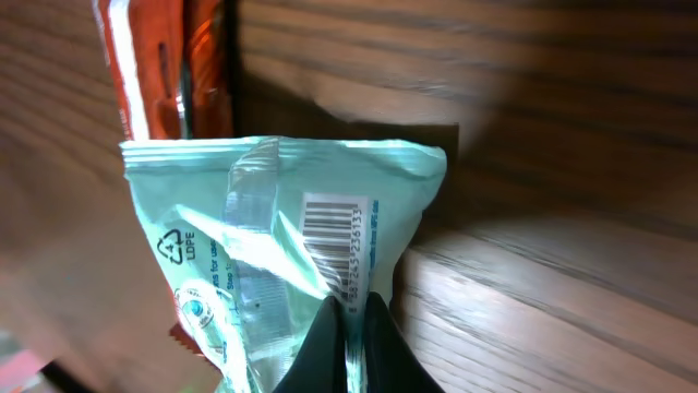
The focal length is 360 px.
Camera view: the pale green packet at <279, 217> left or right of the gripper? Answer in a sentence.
Relative to my fingers, the pale green packet at <279, 217> is on my left.

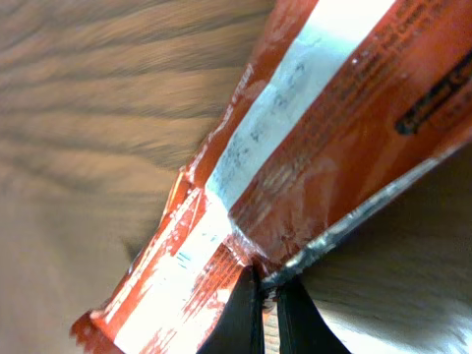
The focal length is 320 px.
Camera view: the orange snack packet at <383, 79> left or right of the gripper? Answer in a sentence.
Relative to my fingers, the orange snack packet at <383, 79> is on my right.

